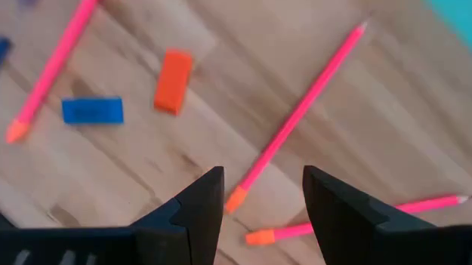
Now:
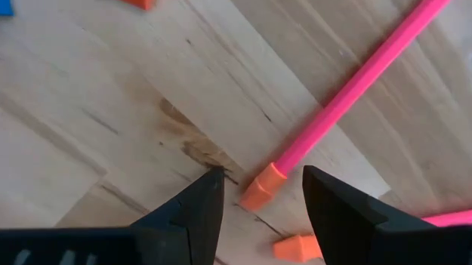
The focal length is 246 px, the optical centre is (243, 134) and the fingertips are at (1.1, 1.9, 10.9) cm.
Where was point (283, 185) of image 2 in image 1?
[247, 198]
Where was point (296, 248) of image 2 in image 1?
[259, 239]
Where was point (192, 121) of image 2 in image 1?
[198, 164]
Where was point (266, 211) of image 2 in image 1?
[239, 214]
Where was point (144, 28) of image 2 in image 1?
[176, 123]
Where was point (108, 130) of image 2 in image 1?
[157, 170]
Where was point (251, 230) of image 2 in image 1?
[232, 227]
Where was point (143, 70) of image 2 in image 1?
[174, 142]
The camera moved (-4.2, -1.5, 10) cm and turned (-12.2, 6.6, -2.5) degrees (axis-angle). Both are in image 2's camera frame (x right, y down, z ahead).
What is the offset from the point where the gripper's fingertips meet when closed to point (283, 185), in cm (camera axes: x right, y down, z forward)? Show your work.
Same point in image 1: (247, 198)
Lens distortion: small
With the camera's turn undone = (247, 198) rotated by (12.2, -6.6, 2.5) degrees = (217, 144)
Disparity in x = 217 - 283 = -66 px
Pixels from centre = 217 - 243 = -26 px
Depth = (focal length * move right - pixels from centre * move ahead) / disparity = (246 * (-4.2) - (-26) * 10) / (-66) = (-1033.2 - (-260)) / (-66) = -773.2 / (-66) = 11.7 cm
Right of the camera = (x - centre x) * depth / focal length = (283 - 243) * 11.7 / 246 = 1.9 cm
Down from the camera = (y - centre y) * depth / focal length = (185 - 134) * 11.7 / 246 = 2.4 cm
Offset = (right, down, depth) - fingertips = (1.9, 2.4, 11.7) - (1.1, 1.9, 10.9) = (0.8, 0.5, 0.8) cm
If I closed now, would that point be between the fingertips? maybe
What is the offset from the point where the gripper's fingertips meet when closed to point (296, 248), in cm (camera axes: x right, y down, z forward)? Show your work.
Same point in image 1: (259, 239)
Lens distortion: small
With the camera's turn undone = (259, 239) rotated by (12.2, -6.6, 2.5) degrees = (227, 181)
Disparity in x = 227 - 296 = -69 px
Pixels from centre = 227 - 243 = -16 px
Depth = (focal length * move right - pixels from centre * move ahead) / disparity = (246 * (-4.2) - (-16) * 10) / (-69) = (-1033.2 - (-160)) / (-69) = -873.2 / (-69) = 12.7 cm
Right of the camera = (x - centre x) * depth / focal length = (296 - 243) * 12.7 / 246 = 2.7 cm
Down from the camera = (y - centre y) * depth / focal length = (248 - 134) * 12.7 / 246 = 5.9 cm
Offset = (right, down, depth) - fingertips = (2.7, 5.9, 12.7) - (1.1, 1.9, 10.9) = (1.6, 4.0, 1.8) cm
If I closed now, would that point be between the fingertips? no
